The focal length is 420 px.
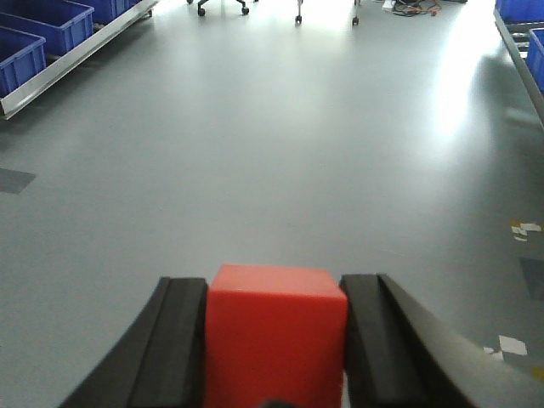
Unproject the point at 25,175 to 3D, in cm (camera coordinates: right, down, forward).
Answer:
(-108.5, -6.0, 185.6)

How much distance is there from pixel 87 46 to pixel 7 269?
155.5cm

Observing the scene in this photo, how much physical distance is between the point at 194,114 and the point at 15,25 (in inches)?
40.80

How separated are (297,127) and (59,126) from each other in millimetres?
1231

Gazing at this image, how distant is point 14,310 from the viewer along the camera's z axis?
131.5 centimetres

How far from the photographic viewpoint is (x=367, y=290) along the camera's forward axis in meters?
0.11

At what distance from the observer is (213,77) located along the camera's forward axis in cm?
261.5

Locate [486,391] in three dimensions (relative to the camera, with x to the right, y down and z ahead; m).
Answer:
(0.035, 0.033, 0.068)

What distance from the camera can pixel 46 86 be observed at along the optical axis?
2.22 meters

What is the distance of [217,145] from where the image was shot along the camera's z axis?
2.03 m

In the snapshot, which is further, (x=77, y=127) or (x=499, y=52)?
(x=499, y=52)

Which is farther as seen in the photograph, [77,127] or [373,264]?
[77,127]

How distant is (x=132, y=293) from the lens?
1.36 m

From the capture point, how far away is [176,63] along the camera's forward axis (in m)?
2.79

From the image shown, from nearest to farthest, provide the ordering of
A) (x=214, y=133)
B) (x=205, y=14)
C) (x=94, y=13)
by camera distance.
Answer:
(x=214, y=133)
(x=94, y=13)
(x=205, y=14)

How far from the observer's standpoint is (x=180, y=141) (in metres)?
2.06

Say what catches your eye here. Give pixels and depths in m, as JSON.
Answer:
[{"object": "red cube", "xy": [277, 336], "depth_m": 0.099}]

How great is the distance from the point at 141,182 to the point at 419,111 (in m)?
1.47
